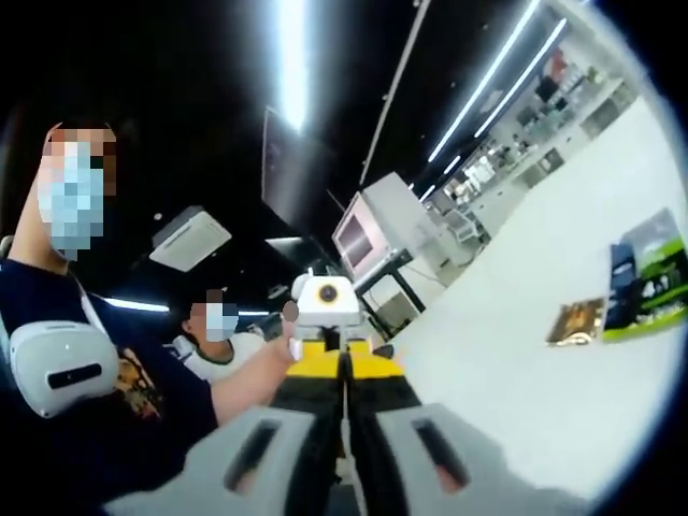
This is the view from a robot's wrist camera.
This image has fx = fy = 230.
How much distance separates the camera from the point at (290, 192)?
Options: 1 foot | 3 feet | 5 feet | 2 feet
3 feet
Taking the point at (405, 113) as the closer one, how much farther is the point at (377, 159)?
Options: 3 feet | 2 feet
3 feet
